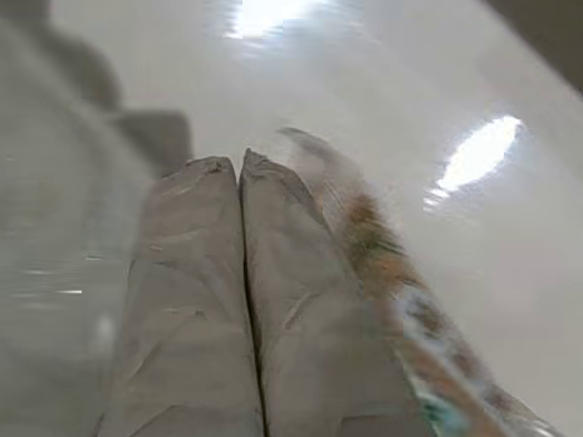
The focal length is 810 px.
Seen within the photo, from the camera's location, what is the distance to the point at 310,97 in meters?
0.293

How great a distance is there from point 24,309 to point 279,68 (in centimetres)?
12.1

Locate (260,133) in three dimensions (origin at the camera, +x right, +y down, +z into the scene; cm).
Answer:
(-1.2, -3.0, 29.3)

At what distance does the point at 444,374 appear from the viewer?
0.249m

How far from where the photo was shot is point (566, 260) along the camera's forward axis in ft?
1.069

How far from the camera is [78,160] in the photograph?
24.4 cm

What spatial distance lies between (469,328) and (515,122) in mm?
80

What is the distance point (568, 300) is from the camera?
1.085 ft

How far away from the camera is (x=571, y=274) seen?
32.8cm

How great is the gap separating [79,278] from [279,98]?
0.097 m

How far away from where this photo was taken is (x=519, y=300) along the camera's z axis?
32.7 cm

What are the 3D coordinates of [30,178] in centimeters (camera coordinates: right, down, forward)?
(-8.0, -1.2, 24.0)

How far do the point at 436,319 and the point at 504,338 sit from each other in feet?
0.234

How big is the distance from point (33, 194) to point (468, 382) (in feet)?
0.475

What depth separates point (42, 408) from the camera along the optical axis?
9.77 inches

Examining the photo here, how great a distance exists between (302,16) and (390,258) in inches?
3.47

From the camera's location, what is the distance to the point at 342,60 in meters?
0.291

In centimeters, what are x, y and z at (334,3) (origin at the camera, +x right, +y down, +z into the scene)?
(1.3, -7.4, 28.6)
